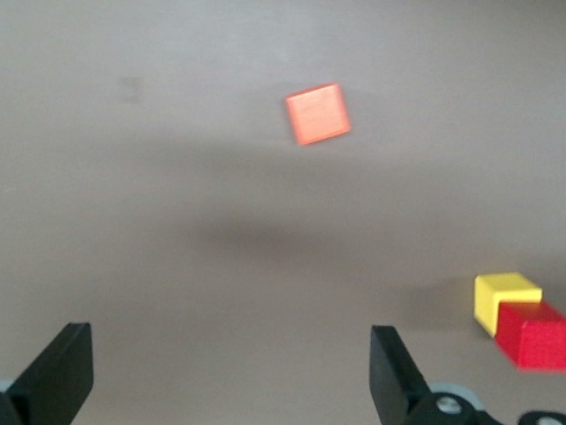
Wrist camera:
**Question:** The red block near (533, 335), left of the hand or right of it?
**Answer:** right

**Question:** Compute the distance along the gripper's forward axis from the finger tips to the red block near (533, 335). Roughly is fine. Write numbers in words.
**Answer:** two hundred sixty-nine millimetres

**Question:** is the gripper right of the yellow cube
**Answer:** no

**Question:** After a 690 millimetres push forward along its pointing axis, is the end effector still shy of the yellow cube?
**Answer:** no

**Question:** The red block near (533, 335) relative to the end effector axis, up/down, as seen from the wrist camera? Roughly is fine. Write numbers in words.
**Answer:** one hundred thirty-one millimetres down

